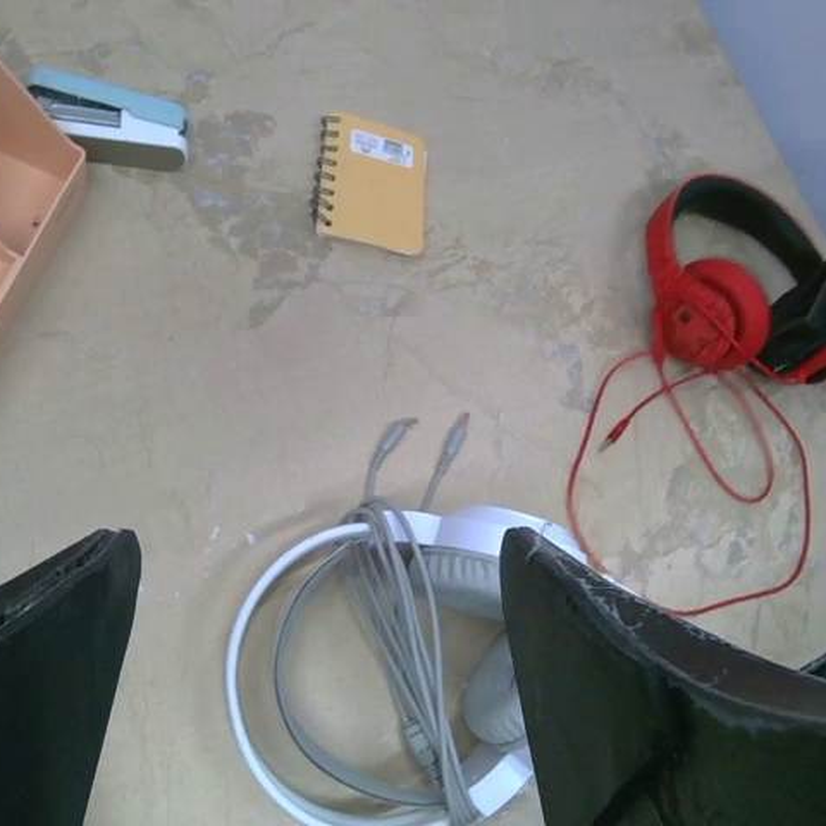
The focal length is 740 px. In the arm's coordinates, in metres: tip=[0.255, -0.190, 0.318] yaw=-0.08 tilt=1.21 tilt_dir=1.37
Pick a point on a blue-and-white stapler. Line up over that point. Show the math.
Blue-and-white stapler: at (124, 124)
Spot straight below the gripper: (179, 643)
Offset right in the image ≈ -0.067 m
Offset up in the image ≈ 0.320 m
Image right, in the arm's axes = (cos(yaw), sin(yaw)) = (cos(-0.08), sin(-0.08)) = (0.997, -0.080)
Image up, in the arm's axes = (-sin(yaw), cos(yaw)) = (0.080, 0.997)
Move = offset right × image right + offset up × image up = -0.067 × (0.997, -0.080) + 0.320 × (0.080, 0.997) = (-0.041, 0.324) m
New position = tip + move = (0.255, -0.190) + (-0.041, 0.324) = (0.214, 0.134) m
Length of the move = √((-0.041)² + 0.324²) = 0.327 m
Lined up to begin with (within 0.02 m)? 0.327 ≥ 0.02, so no
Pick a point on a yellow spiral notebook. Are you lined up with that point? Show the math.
Yellow spiral notebook: at (369, 205)
Spot straight below the gripper: (179, 643)
Offset right in the image ≈ 0.108 m
Offset up in the image ≈ 0.309 m
Image right, in the arm's axes = (cos(yaw), sin(yaw)) = (cos(-0.08), sin(-0.08)) = (0.997, -0.080)
Image up, in the arm's axes = (-sin(yaw), cos(yaw)) = (0.080, 0.997)
Move = offset right × image right + offset up × image up = 0.108 × (0.997, -0.080) + 0.309 × (0.080, 0.997) = (0.132, 0.299) m
New position = tip + move = (0.255, -0.190) + (0.132, 0.299) = (0.387, 0.109) m
Length of the move = √(0.132² + 0.299²) = 0.327 m
Lined up (within 0.02 m)? 0.327 ≥ 0.02, so no
